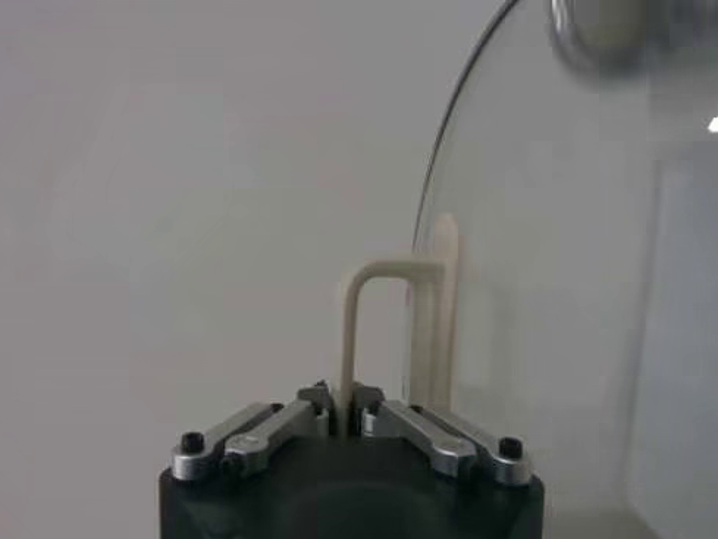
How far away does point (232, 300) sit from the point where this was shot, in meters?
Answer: ~0.567 meters
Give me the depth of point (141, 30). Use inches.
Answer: ~21.0 inches
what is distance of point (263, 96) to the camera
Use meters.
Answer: ~0.541 meters
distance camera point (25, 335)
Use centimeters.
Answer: ~57.5 centimeters
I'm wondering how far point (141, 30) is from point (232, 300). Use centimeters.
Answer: ~32.8 centimeters
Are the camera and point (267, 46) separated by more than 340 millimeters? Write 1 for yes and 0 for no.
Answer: 1
